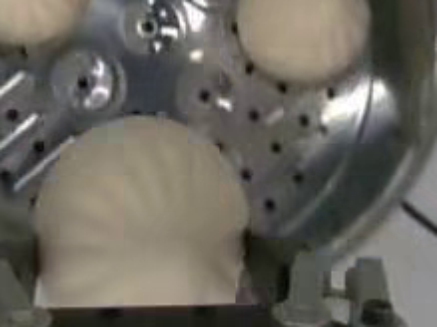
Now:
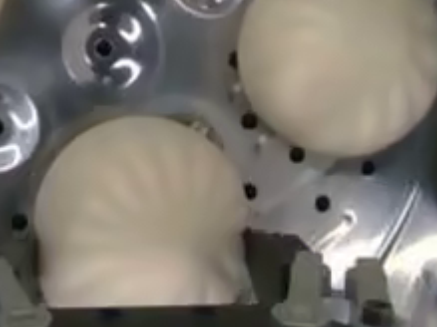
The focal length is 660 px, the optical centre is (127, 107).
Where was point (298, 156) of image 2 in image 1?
[283, 88]
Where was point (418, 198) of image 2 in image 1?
[364, 108]
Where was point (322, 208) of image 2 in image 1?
[304, 123]
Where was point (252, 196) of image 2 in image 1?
[256, 117]
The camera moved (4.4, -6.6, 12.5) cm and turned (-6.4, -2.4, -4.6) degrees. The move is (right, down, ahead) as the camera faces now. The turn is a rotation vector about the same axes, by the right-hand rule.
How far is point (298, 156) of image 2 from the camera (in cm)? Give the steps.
Match in image 1: (283, 88)
Lens distortion: small
Corrected for the turn = (283, 88) rotated by (6.4, 2.4, 4.6) degrees = (318, 27)
Shift in y = 27 - 156 = -129 px
Pixels from centre = 27 - 107 = -80 px
Depth = (focal length * move down - pixels from centre * move ahead) / shift = (660 * (-6.6) - (-80) * 12.5) / (-129) = (-4356 - (-1000)) / (-129) = -3356 / (-129) = 26.0 cm
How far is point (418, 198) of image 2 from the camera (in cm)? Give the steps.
Match in image 1: (364, 108)
Lens distortion: small
Corrected for the turn = (364, 108) rotated by (6.4, 2.4, 4.6) degrees = (399, 54)
Shift in y = 54 - 198 = -144 px
Pixels from centre = 54 - 107 = -53 px
Depth = (focal length * move down - pixels from centre * move ahead) / shift = (660 * (-6.6) - (-53) * 12.5) / (-144) = (-4356 - (-662.5)) / (-144) = -3693.5 / (-144) = 25.6 cm
